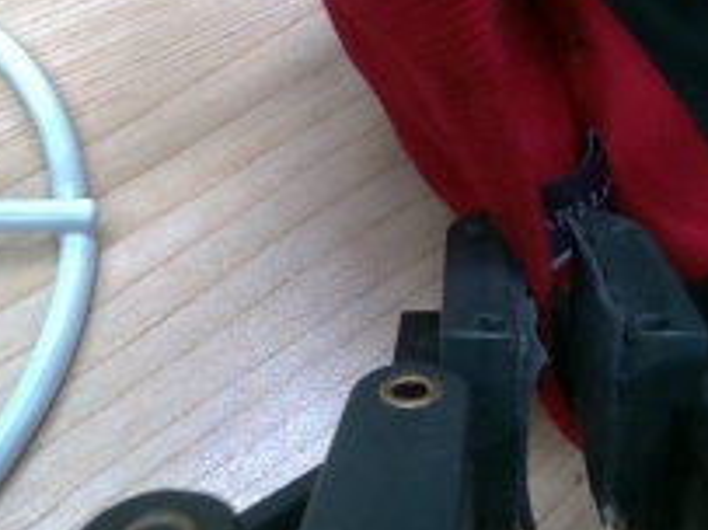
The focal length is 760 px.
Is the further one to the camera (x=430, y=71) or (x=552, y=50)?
(x=552, y=50)

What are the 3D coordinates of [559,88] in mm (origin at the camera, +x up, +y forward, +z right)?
(32, 134, 38)

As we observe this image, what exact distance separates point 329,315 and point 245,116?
4.5 centimetres

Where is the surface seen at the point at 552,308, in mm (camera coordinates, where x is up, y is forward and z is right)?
(-5, 93, 25)

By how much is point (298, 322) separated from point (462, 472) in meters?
0.07

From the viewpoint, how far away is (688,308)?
7.4 cm

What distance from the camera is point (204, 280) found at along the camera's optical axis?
136mm

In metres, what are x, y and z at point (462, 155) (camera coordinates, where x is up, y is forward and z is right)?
(0.013, 0.085, 0.012)

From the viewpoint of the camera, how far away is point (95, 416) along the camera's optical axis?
0.13m

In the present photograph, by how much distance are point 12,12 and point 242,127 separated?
0.183 ft

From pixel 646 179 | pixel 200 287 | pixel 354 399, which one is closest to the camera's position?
pixel 354 399

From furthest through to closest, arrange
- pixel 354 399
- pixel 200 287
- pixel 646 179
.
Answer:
pixel 200 287 → pixel 646 179 → pixel 354 399

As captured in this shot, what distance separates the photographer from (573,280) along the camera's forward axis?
0.09m

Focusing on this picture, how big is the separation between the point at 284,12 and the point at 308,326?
7.0 centimetres

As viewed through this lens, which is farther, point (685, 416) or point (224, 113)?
point (224, 113)

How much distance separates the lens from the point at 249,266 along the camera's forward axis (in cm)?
13.7

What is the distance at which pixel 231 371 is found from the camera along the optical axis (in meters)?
0.13

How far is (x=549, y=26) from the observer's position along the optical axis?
140 millimetres

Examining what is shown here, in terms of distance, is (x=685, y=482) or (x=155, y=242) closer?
(x=685, y=482)

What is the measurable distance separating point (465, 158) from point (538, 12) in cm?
7.3

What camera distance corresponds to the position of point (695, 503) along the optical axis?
7.1 cm

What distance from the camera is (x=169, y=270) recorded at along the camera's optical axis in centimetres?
13.8

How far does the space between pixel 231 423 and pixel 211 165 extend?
0.160 ft
